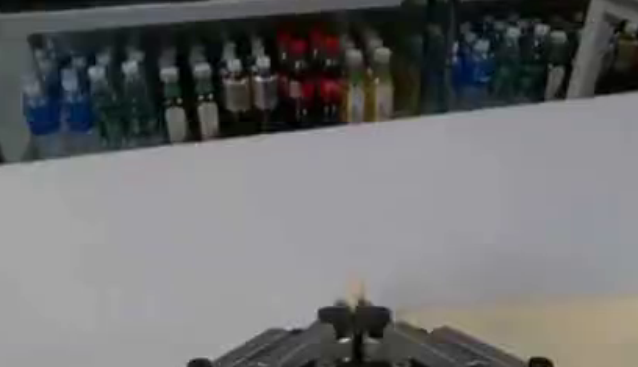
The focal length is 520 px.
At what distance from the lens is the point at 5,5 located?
1.029 metres

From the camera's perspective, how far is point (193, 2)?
3.509ft

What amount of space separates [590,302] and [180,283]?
0.237 m

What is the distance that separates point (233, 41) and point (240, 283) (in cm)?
108.9

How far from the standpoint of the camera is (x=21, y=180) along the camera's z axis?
0.401 m

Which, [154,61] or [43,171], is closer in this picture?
[43,171]

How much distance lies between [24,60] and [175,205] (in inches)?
41.25

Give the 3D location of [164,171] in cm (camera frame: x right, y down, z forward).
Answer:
(-12.1, -1.0, 40.7)

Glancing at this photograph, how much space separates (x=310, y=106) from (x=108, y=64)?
46.8 centimetres

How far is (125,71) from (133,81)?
0.095ft

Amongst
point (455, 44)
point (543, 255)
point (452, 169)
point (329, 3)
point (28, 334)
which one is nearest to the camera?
point (28, 334)

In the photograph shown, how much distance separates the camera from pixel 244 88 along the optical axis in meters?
1.198

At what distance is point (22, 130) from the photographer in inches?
45.97

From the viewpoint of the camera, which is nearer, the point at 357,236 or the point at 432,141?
the point at 357,236

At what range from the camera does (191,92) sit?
1.220 meters

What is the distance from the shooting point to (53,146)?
46.17 inches

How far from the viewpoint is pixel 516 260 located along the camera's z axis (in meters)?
0.320

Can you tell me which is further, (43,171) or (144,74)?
(144,74)

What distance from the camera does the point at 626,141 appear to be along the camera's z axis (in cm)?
44.3

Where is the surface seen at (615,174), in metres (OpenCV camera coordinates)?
(0.232, -0.007, 0.400)

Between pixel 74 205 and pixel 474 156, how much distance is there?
0.311 m

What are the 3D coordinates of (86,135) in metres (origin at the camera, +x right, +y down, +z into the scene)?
(-0.529, -0.110, 1.177)

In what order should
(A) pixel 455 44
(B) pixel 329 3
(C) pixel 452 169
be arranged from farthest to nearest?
(A) pixel 455 44
(B) pixel 329 3
(C) pixel 452 169
